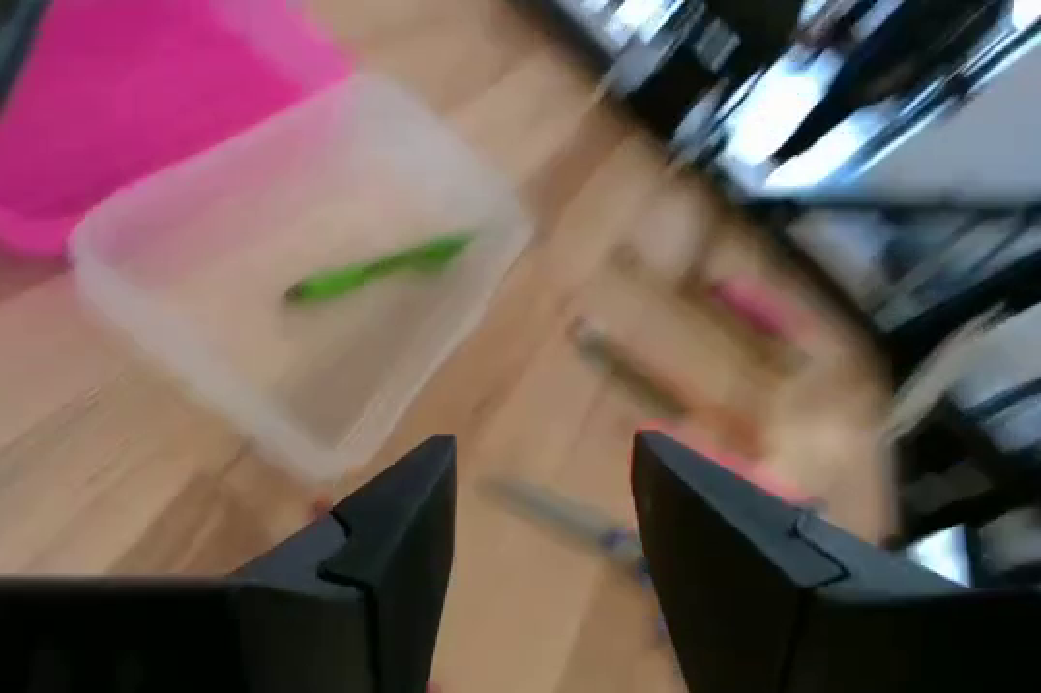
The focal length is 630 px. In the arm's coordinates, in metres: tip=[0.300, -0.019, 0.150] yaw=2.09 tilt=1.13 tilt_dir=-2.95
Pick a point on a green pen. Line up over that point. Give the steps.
Green pen: at (424, 258)
Going straight down, the gripper lands at: (262, 651)
Error right in the image ≈ 0.039 m
Error up in the image ≈ 0.205 m
Image right, in the arm's axes = (cos(yaw), sin(yaw)) = (cos(2.09), sin(2.09)) = (-0.496, 0.868)
Image up, in the arm's axes = (-sin(yaw), cos(yaw)) = (-0.868, -0.496)
Move = error right · image right + error up · image up = 0.039 · (-0.496, 0.868) + 0.205 · (-0.868, -0.496) = (-0.197, -0.068) m
New position = tip + move = (0.300, -0.019) + (-0.197, -0.068) = (0.103, -0.087) m
Distance to move = √((-0.197)² + (-0.068)²) = 0.208 m
Lined up before the move (within 0.02 m)? 0.208 ≥ 0.02, so no
